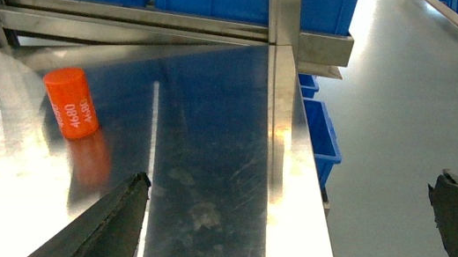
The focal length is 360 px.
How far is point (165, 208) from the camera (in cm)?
36.7
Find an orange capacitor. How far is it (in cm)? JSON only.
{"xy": [70, 104], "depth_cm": 44.2}
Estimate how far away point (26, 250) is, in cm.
32.0
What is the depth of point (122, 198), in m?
0.089
